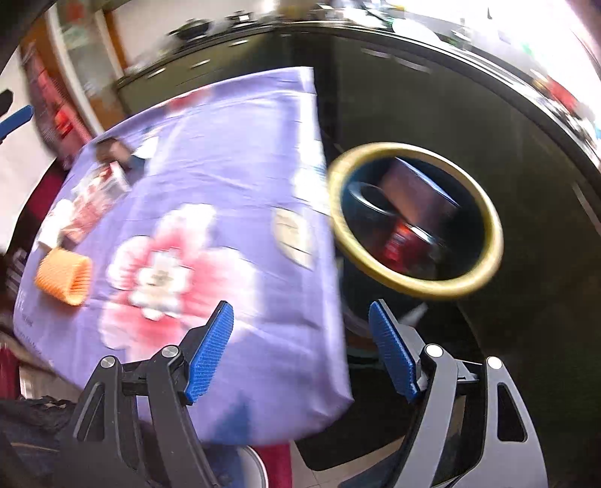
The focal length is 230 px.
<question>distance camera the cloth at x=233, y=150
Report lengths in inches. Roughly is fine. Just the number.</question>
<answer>10</answer>
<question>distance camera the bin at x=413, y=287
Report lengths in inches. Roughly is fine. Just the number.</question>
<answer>7</answer>
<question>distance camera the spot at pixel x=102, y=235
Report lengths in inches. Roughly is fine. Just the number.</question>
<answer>8</answer>
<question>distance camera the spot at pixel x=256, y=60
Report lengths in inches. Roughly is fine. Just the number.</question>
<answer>51</answer>
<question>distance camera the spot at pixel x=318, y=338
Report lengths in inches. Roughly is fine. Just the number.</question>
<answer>5</answer>
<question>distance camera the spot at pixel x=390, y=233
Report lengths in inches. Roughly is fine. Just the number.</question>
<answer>11</answer>
